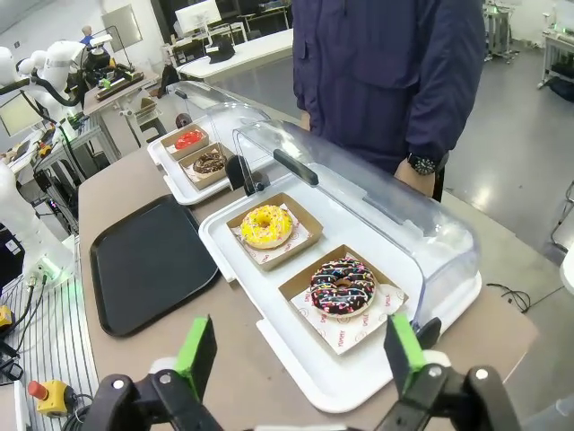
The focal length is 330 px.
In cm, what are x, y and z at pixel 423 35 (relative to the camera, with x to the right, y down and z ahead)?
(22.9, -30.8, 43.3)

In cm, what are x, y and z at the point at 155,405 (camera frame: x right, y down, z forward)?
(-3.9, 5.5, 8.5)

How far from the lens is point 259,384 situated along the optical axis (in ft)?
1.354

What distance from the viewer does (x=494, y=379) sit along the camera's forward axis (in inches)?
3.09

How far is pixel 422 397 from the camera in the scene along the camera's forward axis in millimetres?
79

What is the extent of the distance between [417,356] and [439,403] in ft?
0.062

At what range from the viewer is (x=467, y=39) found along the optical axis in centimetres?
38.4

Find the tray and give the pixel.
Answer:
(148,260)

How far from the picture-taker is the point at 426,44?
0.440 meters

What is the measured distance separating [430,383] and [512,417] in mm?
29

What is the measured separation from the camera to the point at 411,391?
3.24 inches

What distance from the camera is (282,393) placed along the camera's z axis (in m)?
0.394

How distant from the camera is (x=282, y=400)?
387mm
